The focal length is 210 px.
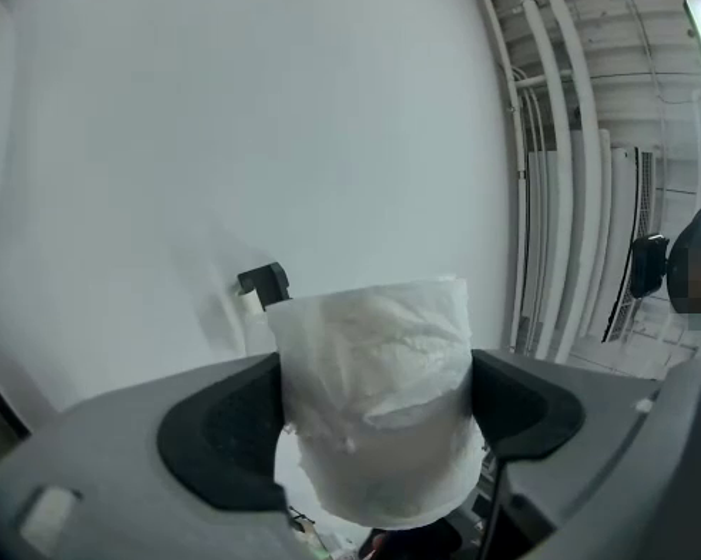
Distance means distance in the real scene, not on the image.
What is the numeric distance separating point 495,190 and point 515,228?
455 millimetres

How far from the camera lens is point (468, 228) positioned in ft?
3.034

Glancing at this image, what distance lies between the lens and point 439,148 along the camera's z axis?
70.7cm

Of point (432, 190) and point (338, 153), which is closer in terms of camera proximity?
point (338, 153)

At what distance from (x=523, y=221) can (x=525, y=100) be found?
32.47 inches

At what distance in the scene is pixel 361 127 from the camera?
1.770 feet

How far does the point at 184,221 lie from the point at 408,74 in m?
0.845

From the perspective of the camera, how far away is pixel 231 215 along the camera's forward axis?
1.521 ft

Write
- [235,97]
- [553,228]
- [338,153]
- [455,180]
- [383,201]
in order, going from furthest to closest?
[553,228] → [455,180] → [383,201] → [338,153] → [235,97]

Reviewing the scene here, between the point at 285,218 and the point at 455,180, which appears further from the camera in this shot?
the point at 455,180

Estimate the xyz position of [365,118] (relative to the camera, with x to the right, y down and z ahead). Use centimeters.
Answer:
(3.2, -48.0, 53.7)

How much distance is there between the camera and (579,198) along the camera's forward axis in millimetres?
798

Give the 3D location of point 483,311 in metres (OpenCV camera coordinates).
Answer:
(0.846, 0.225, 1.232)

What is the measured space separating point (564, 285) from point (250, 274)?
179.9 cm

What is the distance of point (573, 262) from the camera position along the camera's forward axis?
0.967m

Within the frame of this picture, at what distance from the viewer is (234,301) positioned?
1.710ft

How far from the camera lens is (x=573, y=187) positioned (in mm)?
800
